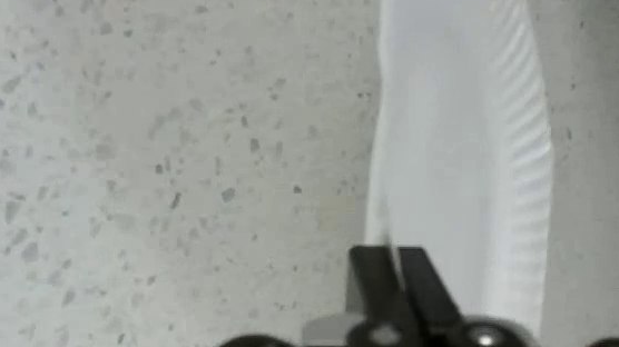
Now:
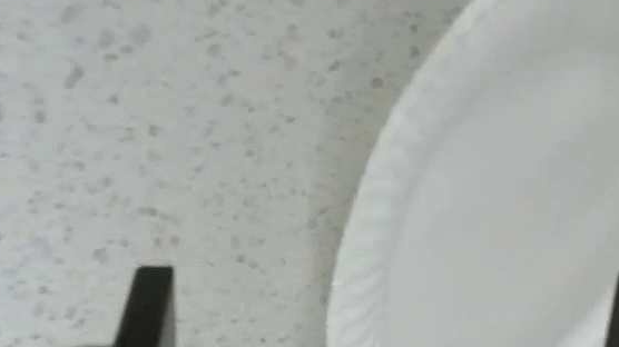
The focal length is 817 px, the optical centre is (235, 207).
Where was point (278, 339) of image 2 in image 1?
out of view
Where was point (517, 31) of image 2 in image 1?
[351, 74]
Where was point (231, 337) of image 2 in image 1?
out of view
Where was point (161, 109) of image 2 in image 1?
[4, 344]
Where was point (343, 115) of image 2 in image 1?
[212, 243]
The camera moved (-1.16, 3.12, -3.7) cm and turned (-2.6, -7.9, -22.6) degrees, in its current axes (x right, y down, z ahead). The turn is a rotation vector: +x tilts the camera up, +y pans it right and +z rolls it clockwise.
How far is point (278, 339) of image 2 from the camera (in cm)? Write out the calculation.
In image 1: out of view, so can't triangulate
Estimated depth ≈ 27.5 cm
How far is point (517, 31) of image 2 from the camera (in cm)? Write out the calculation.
In image 1: (351, 74)
Lens distortion: small
Corrected for the turn = (351, 74) rotated by (2.6, 7.9, 22.6) degrees = (519, 111)
Shift in y = 111 - 31 = 80 px
Pixels from centre = 111 - 207 = -96 px
Depth = (focal length * move down - pixels from centre * move ahead) / shift = (817 * 3.12 - (-96) * (-3.7)) / 80 = (2549.04 - 355.2) / 80 = 2193.84 / 80 = 27.4 cm
